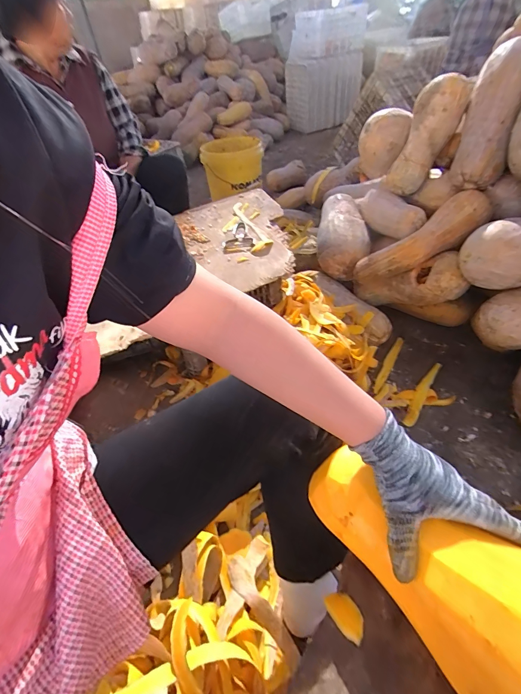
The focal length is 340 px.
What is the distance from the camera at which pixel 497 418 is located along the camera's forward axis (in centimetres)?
82.9

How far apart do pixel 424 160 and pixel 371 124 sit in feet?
0.717

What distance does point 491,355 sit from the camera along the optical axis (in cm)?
97.4

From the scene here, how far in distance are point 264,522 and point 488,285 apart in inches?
29.36

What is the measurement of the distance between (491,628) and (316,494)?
0.185 metres

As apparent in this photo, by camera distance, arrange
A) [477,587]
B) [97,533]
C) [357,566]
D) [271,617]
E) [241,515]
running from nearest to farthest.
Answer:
1. [477,587]
2. [97,533]
3. [357,566]
4. [271,617]
5. [241,515]

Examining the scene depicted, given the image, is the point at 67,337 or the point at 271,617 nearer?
the point at 67,337

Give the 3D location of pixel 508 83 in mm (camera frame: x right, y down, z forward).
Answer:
(614, -652, 831)

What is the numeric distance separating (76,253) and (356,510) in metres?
0.352

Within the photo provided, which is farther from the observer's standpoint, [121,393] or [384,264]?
[121,393]

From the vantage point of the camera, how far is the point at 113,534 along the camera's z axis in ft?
1.183

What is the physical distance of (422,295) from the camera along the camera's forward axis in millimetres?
929

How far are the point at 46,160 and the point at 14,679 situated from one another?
0.427 meters

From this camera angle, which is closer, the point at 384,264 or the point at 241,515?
the point at 241,515

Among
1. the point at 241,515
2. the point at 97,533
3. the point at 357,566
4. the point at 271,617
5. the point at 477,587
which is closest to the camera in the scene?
the point at 477,587

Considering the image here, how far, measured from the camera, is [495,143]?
2.815 ft

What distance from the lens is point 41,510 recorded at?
33.0 centimetres

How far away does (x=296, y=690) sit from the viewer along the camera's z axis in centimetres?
33.6

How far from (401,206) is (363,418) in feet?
2.782

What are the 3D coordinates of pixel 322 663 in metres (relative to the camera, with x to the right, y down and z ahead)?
(0.064, 0.326, 0.346)

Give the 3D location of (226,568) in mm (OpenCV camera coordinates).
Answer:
(-65, 419, 635)

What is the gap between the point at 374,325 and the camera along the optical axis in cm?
97.9

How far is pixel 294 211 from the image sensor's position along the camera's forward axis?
4.815 feet
